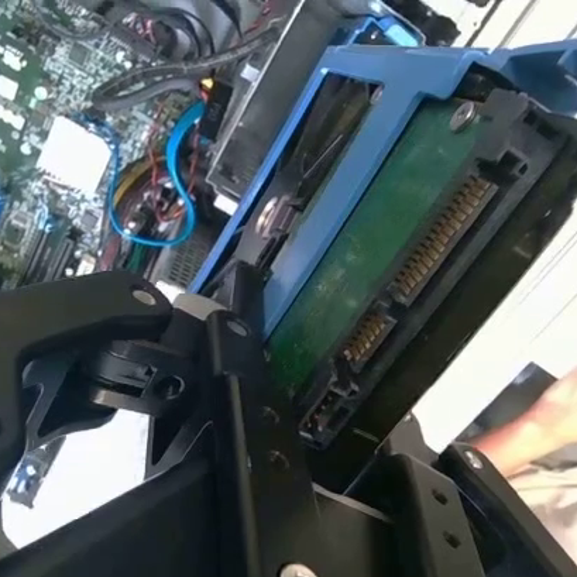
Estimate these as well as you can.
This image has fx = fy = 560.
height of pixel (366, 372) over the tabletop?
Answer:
It's 34.4 centimetres up.
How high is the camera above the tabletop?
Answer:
It's 43.2 centimetres up.
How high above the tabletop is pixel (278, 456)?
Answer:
It's 37.0 centimetres up.
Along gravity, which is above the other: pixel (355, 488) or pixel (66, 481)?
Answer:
Pixel (355, 488) is higher.
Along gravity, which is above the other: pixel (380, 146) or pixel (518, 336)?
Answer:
It's pixel (380, 146).
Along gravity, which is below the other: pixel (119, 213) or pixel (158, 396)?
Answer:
It's pixel (119, 213).
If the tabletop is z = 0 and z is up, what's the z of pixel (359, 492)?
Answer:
It's 35.2 centimetres up.
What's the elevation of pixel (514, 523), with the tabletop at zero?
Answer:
Its height is 36.3 centimetres.
